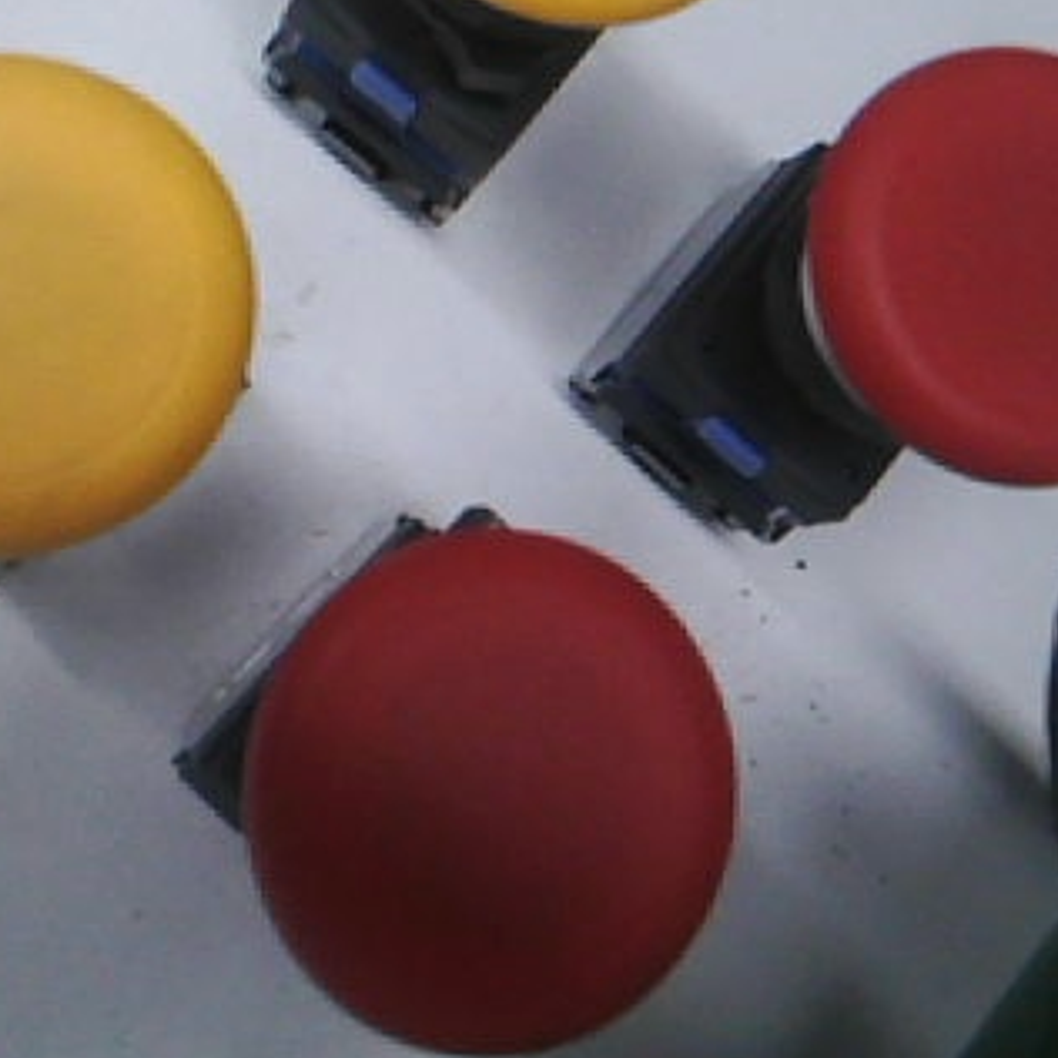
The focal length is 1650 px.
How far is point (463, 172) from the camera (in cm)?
18.6
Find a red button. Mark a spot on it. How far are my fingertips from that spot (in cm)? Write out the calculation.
Where the fingertips would meet: at (485, 789), depth ≈ 11.6 cm
Red button: at (493, 754), depth ≈ 12.5 cm
Forward = object depth - fingertip depth = 12.5 - 11.6 = 0.9 cm
Right of the fingertips ≈ 0.1 cm
Down from the fingertips ≈ 0.0 cm
Total distance = sqrt(forward^2 + right^2 + down^2) = sqrt(0.9^2 + 0.1^2 + 0.0^2) = 0.9 cm
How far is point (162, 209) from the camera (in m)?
0.127
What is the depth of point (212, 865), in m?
0.191
